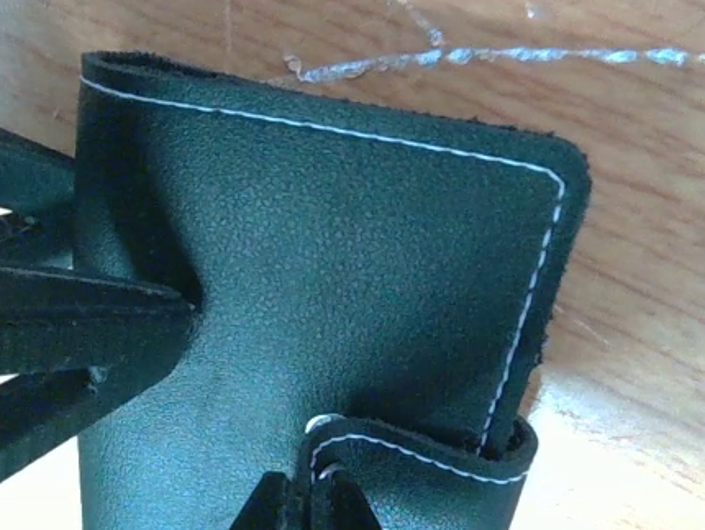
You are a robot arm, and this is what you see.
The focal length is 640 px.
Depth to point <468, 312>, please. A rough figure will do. That's 8cm.
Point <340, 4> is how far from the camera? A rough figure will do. 9cm, roughly.
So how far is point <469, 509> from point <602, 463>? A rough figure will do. Just about 3cm.
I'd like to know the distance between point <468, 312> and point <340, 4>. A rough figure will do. The distance is about 5cm.
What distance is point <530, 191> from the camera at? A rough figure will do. Maybe 8cm.
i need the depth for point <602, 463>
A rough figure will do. It's roughly 11cm from the lens.
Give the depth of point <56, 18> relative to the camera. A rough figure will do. It's roughly 11cm from the lens.
